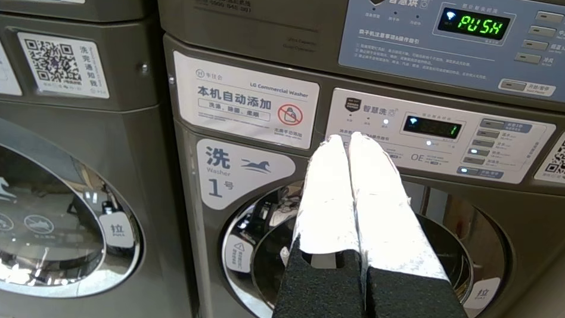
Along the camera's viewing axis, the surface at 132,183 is 0.693 meters out.
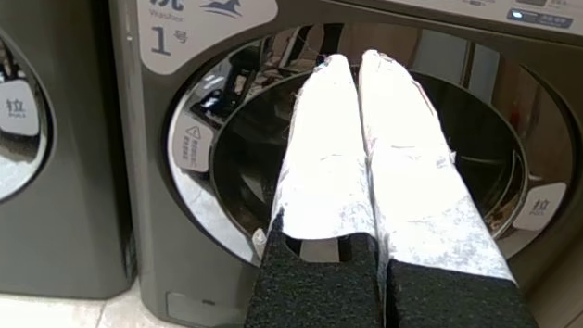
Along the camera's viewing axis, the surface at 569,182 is 0.783 meters out.
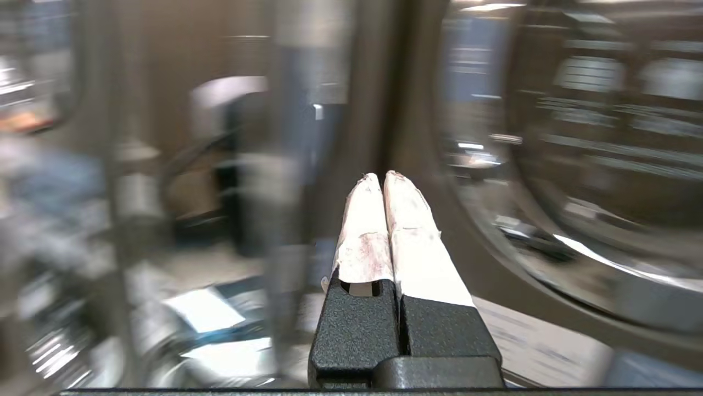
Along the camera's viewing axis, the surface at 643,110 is 0.372 meters out.
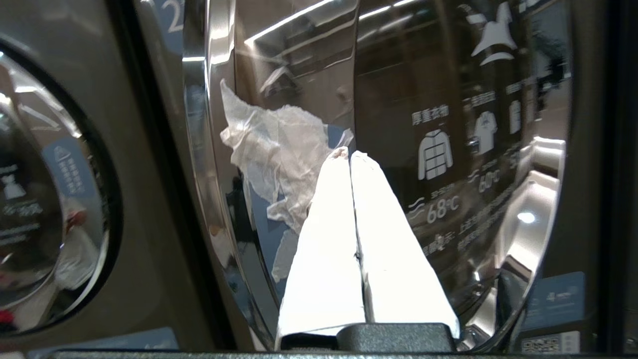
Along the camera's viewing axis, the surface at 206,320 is 0.615 meters out.
